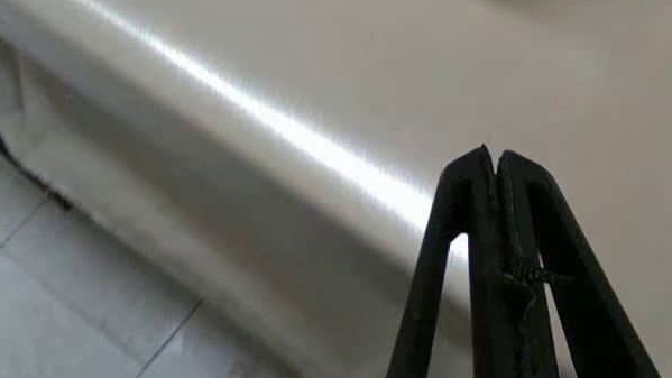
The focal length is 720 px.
1. Out of point <176, 14> and point <256, 365>, which is closer in?
Point <176, 14>
2. Out of point <190, 353> and point <478, 40>, which is closer in?
Point <478, 40>
3. What's the camera depth reading for point <645, 22>? I need it in centimetres.
18.2 cm
4. Distance from camera to point <350, 57>: does it exceed 40 cm? (yes/no)
No
5. So how far away from us is point <505, 47> in this picture? I need it in centimetres.
18.7 cm
6. Compute the norm of the vector from point <190, 353> to point <505, 47>. I need it in centimetres.
106.6 cm
7. Kindly provide the distance between point <478, 40> and point <645, 22>. I need it in centimetres.
4.4 cm
